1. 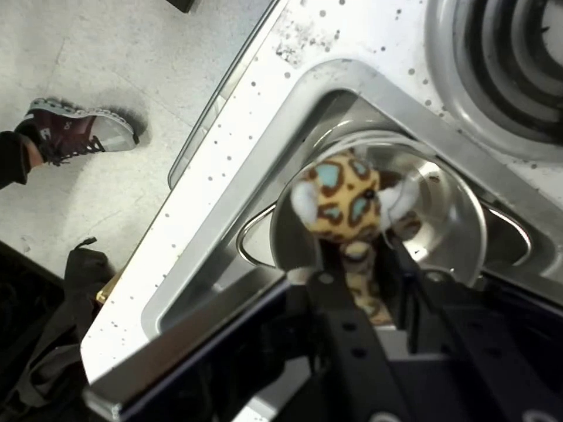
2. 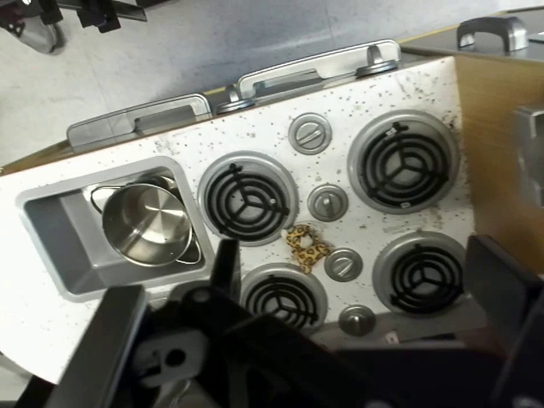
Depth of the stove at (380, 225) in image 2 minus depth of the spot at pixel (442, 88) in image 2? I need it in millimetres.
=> 95
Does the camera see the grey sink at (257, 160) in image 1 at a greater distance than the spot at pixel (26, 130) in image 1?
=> Nope
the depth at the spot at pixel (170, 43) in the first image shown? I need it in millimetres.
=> 765
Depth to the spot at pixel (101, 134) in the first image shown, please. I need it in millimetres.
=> 808
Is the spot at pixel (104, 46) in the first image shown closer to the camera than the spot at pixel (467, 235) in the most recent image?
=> Nope
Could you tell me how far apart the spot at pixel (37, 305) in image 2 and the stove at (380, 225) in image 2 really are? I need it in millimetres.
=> 536
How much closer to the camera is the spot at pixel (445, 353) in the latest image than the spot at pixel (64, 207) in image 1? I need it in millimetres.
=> 884
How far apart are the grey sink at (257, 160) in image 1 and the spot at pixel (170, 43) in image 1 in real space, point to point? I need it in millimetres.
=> 613
